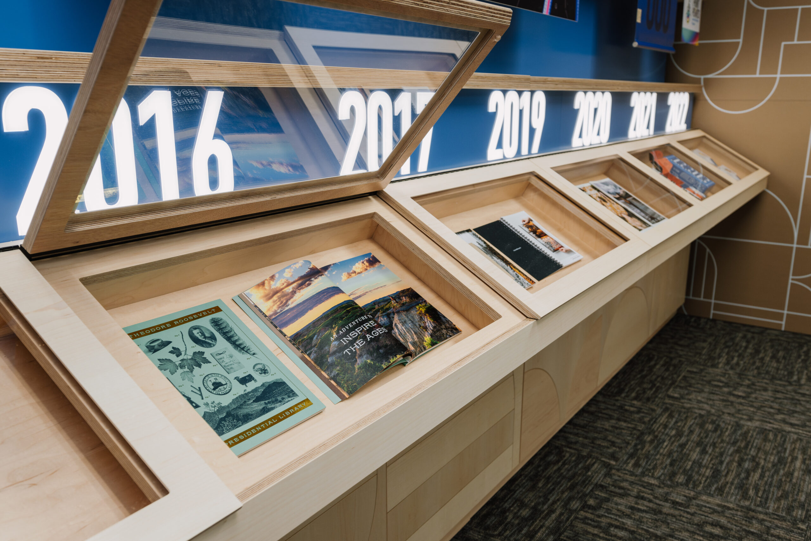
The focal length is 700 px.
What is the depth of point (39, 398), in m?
0.79
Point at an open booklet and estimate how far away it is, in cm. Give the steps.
Location: (347, 319)
Endpoints: (238, 297), (456, 334)
Span in the image = √((456 - 238)² + (334 - 297)²) = 221 px
Real span ≈ 33.0 cm
Distance = focal length · real span / span in the image = 700 · 33.0 / 221 = 104.5 cm
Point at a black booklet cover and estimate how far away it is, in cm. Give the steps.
Location: (518, 249)
Endpoints: (482, 225), (553, 272)
Span in the image = √((553 - 482)² + (272 - 225)²) = 85 px
Real span ≈ 17.3 cm
Distance = focal length · real span / span in the image = 700 · 17.3 / 85 = 142.5 cm
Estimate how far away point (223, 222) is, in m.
1.03
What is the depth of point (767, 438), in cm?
199.2
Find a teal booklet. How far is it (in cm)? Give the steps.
Location: (226, 374)
Endpoints: (150, 320), (293, 426)
Span in the image = √((293 - 150)² + (426 - 320)²) = 178 px
Real span ≈ 22.9 cm
Distance = focal length · real span / span in the image = 700 · 22.9 / 178 = 90.1 cm
